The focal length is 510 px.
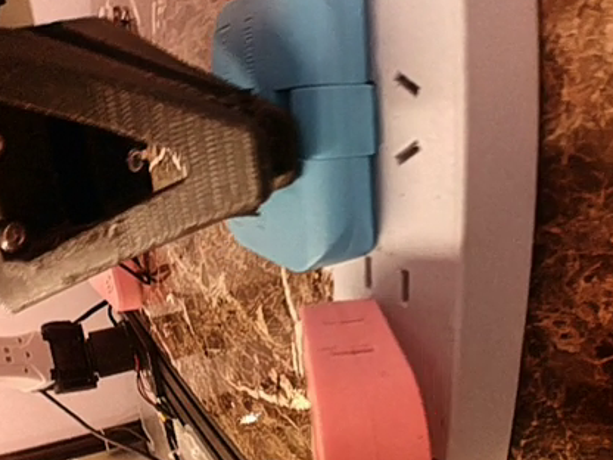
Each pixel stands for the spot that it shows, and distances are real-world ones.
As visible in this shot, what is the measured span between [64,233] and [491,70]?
0.314 feet

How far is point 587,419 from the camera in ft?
0.317

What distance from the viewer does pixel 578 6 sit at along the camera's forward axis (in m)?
0.083

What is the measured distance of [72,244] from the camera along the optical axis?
0.102 m

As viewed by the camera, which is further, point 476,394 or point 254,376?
point 254,376

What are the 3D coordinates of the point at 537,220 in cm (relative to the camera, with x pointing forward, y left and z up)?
(10.3, -5.1, 0.2)

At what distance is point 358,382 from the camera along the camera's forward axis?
8.1 centimetres

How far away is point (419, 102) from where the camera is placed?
0.299ft

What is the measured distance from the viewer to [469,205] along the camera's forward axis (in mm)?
88

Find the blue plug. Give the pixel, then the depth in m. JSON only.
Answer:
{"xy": [338, 121], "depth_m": 0.098}

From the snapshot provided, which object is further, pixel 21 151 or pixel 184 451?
pixel 184 451

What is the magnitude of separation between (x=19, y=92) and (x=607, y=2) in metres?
0.117

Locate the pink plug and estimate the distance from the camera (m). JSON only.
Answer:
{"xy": [364, 432], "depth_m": 0.075}

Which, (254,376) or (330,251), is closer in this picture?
(330,251)

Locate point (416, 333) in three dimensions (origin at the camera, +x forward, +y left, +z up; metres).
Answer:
(0.103, -0.023, -0.022)

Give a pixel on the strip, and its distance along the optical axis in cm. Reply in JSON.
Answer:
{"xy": [460, 93], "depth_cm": 8.3}

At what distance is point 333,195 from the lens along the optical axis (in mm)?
102

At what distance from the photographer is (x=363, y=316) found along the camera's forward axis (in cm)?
9.8

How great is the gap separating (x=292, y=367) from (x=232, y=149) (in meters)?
0.161

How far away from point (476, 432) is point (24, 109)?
0.413 ft
